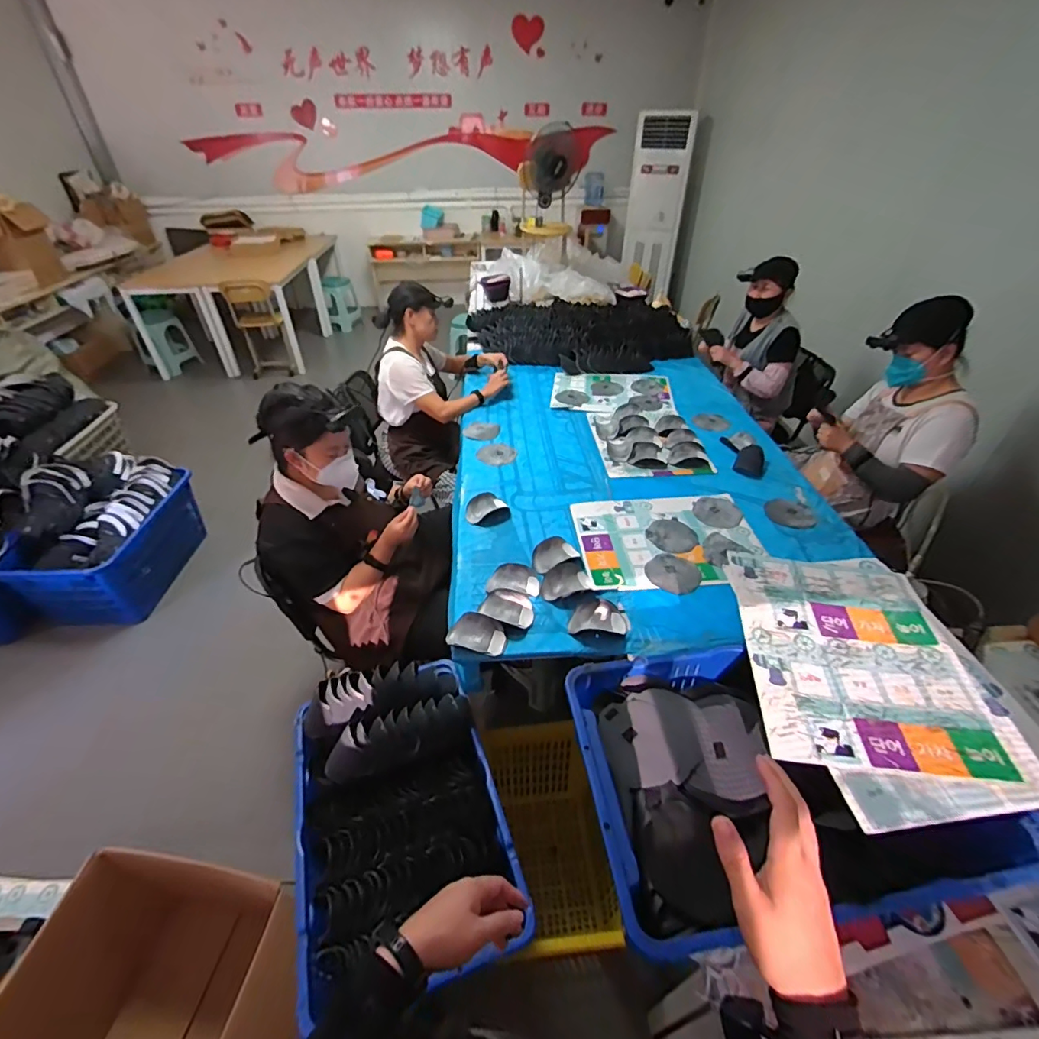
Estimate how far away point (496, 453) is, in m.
1.867
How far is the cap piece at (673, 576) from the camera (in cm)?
138.8
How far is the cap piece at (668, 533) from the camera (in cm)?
151.5
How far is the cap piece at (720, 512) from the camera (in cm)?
159.5
